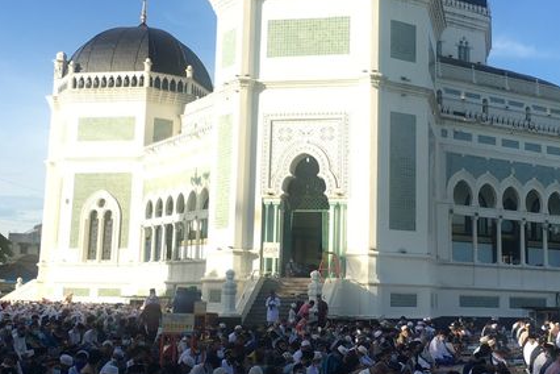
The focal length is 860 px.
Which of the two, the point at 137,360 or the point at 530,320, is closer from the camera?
the point at 137,360

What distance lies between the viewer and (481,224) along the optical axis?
30.3 meters

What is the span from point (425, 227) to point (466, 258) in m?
4.57

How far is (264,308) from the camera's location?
23158 mm

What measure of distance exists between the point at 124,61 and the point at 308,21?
1374cm

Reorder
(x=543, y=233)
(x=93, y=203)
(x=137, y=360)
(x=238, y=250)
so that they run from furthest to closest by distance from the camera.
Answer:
(x=93, y=203), (x=543, y=233), (x=238, y=250), (x=137, y=360)

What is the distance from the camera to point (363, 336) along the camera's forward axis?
17975mm

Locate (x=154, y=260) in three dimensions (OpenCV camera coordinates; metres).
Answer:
(-4.95, 2.87, 34.24)

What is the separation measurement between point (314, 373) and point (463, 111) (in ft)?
71.8

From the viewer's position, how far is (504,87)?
1341 inches

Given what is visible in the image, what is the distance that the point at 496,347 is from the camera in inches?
727

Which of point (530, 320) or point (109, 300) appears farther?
point (109, 300)

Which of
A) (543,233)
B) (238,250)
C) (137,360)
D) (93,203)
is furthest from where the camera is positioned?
(93,203)

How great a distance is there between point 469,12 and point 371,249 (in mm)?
16864

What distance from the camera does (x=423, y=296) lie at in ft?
83.7

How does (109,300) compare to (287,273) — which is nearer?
(287,273)

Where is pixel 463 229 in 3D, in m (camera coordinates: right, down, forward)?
(6.43, 1.50, 29.87)

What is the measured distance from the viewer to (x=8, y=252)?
73452mm

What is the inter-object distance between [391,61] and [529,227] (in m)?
9.71

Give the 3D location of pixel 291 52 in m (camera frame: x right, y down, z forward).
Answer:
(0.34, -4.10, 25.93)

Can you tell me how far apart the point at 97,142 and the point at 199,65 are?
6.25m

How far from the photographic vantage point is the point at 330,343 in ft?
52.9

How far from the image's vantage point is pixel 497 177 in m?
30.4
